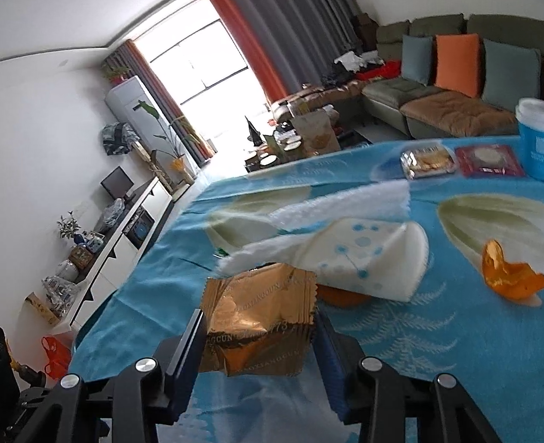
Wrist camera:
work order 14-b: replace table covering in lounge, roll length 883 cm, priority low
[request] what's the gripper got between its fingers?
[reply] it looks like it has a crumpled, shiny brown wrapper between its fingers.
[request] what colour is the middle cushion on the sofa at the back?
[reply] the middle cushion is orange.
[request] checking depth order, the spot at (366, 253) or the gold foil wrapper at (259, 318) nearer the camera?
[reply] gold foil wrapper
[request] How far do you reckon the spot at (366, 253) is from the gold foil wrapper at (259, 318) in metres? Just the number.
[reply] 0.08
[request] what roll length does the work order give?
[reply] the roll length is 883 cm.
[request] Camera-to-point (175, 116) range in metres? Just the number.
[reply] 3.38
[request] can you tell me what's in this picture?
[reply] a black gripper reaches over a patterned cloth-covered table scattered with crumpled wrappers, in a room with a cushioned sofa, a window and a white counter.
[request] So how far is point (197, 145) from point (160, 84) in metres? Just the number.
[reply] 1.07
